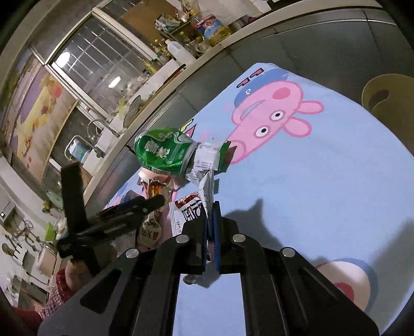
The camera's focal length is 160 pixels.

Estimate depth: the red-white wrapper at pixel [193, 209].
5.5 inches
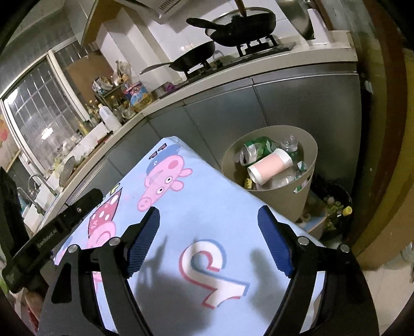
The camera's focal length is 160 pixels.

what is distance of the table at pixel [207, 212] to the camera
10.0 inches
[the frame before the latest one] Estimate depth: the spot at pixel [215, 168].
8.3 inches
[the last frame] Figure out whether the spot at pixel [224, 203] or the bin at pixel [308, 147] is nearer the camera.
the spot at pixel [224, 203]
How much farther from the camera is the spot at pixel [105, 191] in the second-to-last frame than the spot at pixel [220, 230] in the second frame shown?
23.1 inches
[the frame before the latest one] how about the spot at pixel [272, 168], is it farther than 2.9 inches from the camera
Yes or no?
yes
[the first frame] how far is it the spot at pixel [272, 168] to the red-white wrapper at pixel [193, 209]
3.6 inches
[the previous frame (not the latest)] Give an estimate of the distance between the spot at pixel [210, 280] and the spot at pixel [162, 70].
53.0 inches
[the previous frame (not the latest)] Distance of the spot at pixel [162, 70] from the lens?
41.7 inches
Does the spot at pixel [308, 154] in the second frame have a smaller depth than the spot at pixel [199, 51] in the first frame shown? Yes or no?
yes
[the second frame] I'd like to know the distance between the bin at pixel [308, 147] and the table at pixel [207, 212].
10.2 inches
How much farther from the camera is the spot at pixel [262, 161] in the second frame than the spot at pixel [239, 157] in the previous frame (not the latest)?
4.7 inches
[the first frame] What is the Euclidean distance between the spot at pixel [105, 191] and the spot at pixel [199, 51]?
43.3 inches
